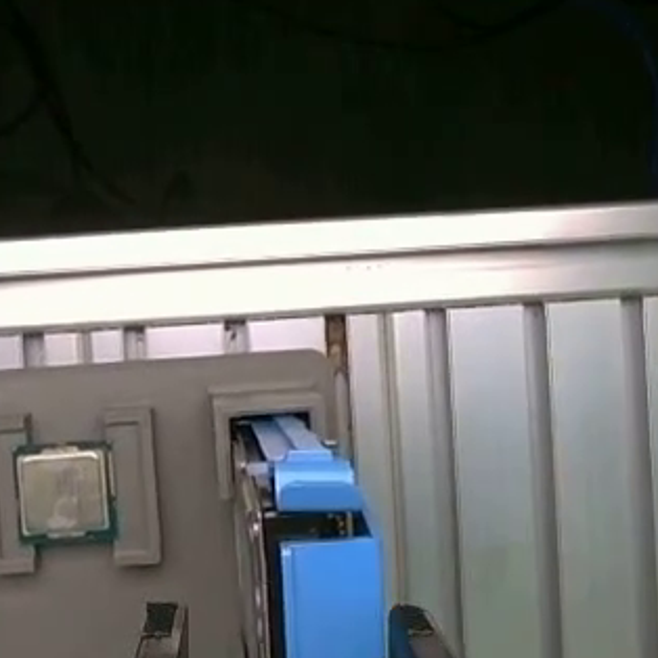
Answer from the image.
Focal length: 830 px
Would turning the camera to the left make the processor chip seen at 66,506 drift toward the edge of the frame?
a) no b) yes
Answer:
a) no
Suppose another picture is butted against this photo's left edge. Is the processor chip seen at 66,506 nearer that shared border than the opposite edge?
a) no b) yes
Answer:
b) yes
